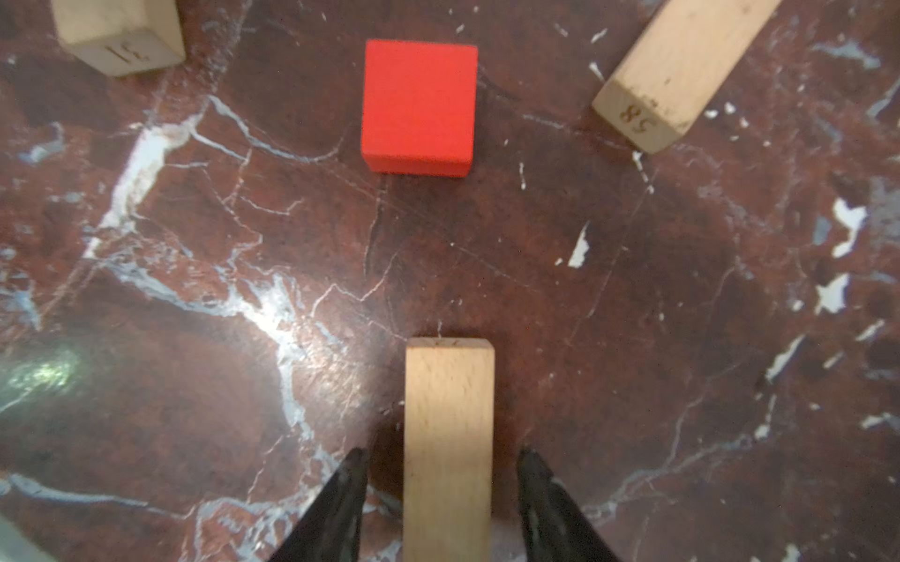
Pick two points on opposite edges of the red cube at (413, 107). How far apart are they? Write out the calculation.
Real size: about 3.0 cm
Endpoints: (363, 105), (475, 111)
Size in the image = sqrt((475 - 363)^2 + (111 - 105)^2) = 112 px
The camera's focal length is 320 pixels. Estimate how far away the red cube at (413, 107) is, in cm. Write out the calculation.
Depth = focal length * real size / size in the image = 320 * 3.0 / 112 = 8.6 cm
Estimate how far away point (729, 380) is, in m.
0.103
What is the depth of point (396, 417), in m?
0.103
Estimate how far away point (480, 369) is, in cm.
8.9
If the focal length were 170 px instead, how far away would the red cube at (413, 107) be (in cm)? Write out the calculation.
Depth = focal length * real size / size in the image = 170 * 3.0 / 112 = 4.6 cm
